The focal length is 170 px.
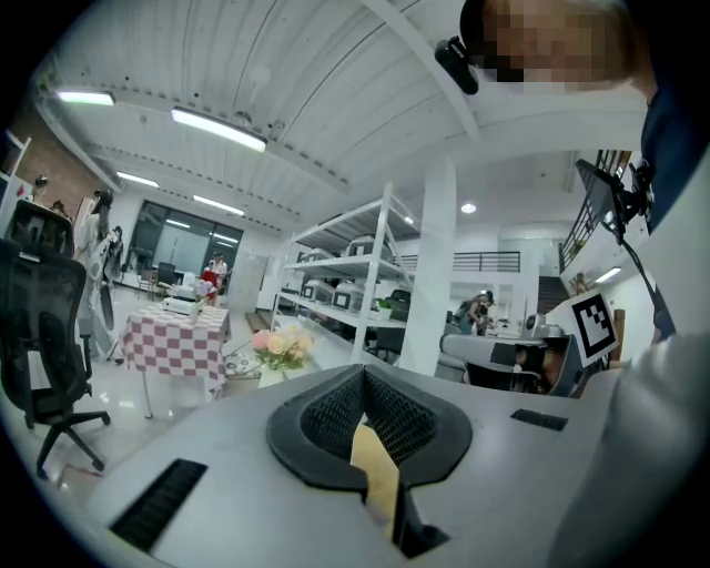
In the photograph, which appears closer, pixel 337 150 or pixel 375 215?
pixel 375 215

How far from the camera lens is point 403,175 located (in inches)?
81.50

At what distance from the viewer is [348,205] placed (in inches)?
122.70

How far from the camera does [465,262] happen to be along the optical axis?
5.803m

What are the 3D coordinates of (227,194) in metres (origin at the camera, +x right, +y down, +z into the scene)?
(-2.804, -1.898, 2.845)

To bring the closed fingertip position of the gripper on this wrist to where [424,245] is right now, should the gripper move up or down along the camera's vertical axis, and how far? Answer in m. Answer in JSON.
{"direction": "up", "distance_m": 0.353}

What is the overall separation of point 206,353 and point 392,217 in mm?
1648

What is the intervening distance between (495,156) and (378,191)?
1.722 m

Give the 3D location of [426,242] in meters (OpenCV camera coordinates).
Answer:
(0.555, -0.326, 1.289)

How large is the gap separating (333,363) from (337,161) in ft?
7.977

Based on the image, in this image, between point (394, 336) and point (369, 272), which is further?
point (394, 336)

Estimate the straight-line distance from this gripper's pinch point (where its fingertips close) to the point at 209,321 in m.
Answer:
1.397

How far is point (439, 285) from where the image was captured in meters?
1.168

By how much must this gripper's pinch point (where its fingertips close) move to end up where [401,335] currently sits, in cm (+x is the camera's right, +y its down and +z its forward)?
(40.9, 46.4, 145.6)

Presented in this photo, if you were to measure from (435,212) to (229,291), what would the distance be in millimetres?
4958

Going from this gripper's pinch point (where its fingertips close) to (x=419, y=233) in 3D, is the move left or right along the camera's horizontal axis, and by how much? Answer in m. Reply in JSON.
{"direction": "right", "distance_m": 0.560}

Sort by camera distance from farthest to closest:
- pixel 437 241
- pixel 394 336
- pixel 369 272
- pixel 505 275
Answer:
pixel 505 275
pixel 394 336
pixel 437 241
pixel 369 272

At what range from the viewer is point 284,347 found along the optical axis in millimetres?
346

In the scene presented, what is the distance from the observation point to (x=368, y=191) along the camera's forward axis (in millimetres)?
2578

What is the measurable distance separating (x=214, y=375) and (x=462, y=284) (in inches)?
284.10

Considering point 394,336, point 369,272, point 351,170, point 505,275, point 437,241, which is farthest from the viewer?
point 505,275

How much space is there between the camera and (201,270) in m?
3.586

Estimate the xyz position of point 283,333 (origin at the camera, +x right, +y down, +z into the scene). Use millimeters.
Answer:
(-177, 121, 370)

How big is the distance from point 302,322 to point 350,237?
1397 mm

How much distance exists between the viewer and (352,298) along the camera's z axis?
1.429 m

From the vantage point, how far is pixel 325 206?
10.795 ft

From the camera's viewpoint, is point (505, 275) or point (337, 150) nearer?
point (337, 150)
